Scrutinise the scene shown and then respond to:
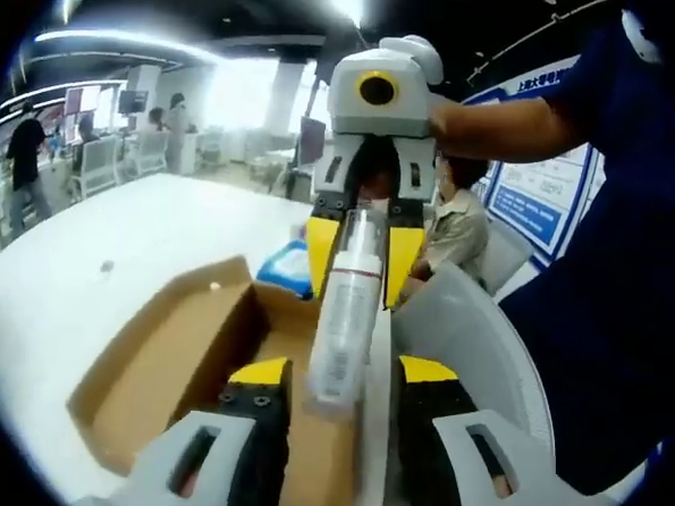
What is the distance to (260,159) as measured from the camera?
248.8cm

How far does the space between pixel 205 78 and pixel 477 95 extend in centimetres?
549.2

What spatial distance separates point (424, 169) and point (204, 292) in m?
0.352

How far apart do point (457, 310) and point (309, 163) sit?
3.096 feet

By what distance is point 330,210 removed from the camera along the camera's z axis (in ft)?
0.489

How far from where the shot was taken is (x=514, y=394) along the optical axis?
0.176 metres

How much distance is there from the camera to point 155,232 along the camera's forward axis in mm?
509

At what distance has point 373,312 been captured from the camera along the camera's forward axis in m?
0.118

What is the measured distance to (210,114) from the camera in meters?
4.107

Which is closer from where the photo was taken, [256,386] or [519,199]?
[256,386]

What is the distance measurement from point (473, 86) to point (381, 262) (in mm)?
4428

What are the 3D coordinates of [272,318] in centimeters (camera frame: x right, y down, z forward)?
(-9.8, 9.8, 34.3)

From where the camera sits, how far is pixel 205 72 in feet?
11.927

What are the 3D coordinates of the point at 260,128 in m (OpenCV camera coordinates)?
(-1.625, -2.587, 4.347)

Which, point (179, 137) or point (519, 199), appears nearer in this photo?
point (519, 199)

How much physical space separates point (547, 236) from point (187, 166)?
15.742ft

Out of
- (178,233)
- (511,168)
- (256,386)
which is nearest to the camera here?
(256,386)

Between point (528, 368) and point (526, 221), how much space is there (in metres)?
1.863

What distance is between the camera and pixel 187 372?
0.173m

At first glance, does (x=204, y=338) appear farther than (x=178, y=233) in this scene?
No

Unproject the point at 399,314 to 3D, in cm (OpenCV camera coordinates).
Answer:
(12.3, 12.3, 45.5)

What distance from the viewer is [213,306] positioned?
11.14 inches

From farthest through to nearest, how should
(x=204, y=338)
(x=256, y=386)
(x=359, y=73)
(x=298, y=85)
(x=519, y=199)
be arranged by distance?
(x=298, y=85) > (x=519, y=199) > (x=204, y=338) > (x=359, y=73) > (x=256, y=386)
